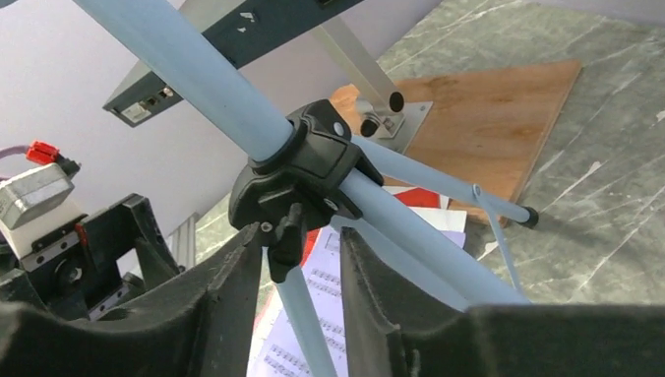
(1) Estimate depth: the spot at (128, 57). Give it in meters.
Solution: about 0.714 meters
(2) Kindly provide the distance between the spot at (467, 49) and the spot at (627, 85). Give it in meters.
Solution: about 0.258 meters
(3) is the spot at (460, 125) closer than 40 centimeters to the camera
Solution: no
